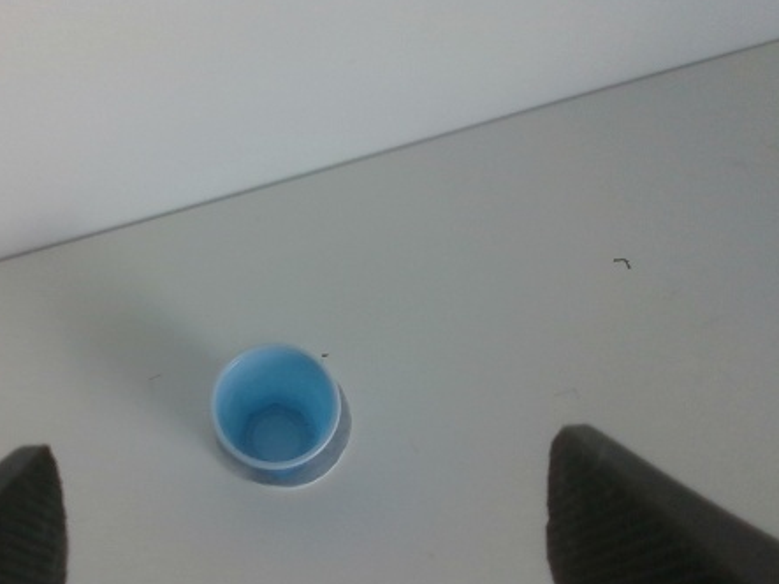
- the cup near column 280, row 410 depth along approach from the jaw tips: 34.5 centimetres
